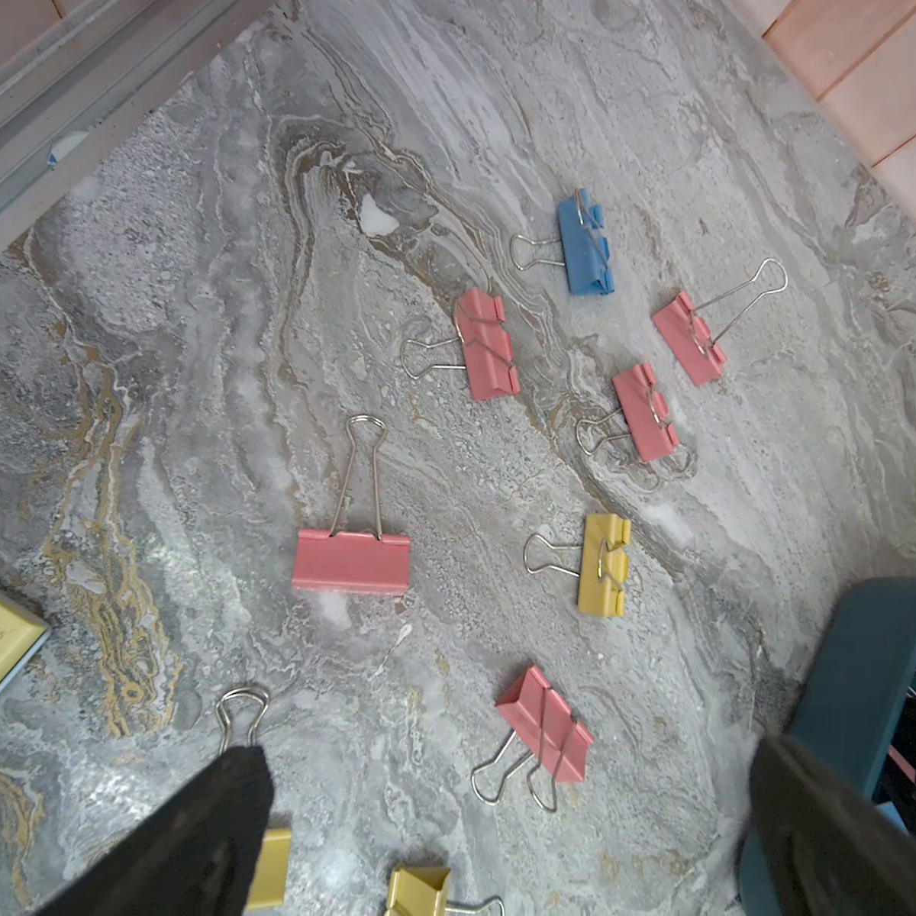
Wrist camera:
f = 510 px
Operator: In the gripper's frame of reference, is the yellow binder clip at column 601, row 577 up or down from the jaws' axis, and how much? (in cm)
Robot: Down by 8cm.
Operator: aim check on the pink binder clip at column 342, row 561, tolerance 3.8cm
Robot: No.
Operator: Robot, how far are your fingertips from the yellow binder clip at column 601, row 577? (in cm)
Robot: 18cm.
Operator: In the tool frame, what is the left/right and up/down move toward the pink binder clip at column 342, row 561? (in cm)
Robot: Left by 7cm, down by 5cm.
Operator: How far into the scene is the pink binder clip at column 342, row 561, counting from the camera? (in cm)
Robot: 23cm.
